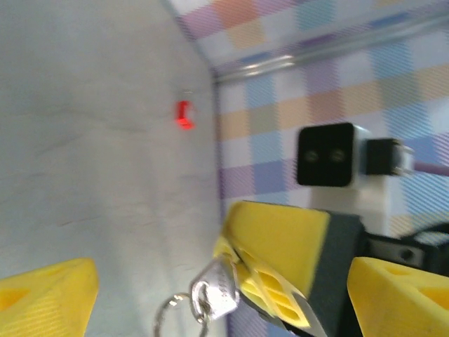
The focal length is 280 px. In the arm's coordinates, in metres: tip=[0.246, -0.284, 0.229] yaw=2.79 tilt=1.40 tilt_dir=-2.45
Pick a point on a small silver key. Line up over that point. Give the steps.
Small silver key: at (219, 290)
Spot straight below the gripper: left of the image
Offset right in the image ≈ 0.013 m
Offset up in the image ≈ -0.003 m
Image right, in the arm's axes = (cos(yaw), sin(yaw)) = (cos(2.79), sin(2.79)) = (-0.939, 0.344)
Image up, in the arm's axes = (-sin(yaw), cos(yaw)) = (-0.344, -0.939)
Move = offset right × image right + offset up × image up = 0.013 × (-0.939, 0.344) + (-0.003) × (-0.344, -0.939) = (-0.011, 0.007) m
New position = tip + move = (0.246, -0.284) + (-0.011, 0.007) = (0.235, -0.277) m
Distance to move = √((-0.011)² + 0.007²) = 0.013 m
Lined up already (within 0.02 m)? 0.013 < 0.02, so yes
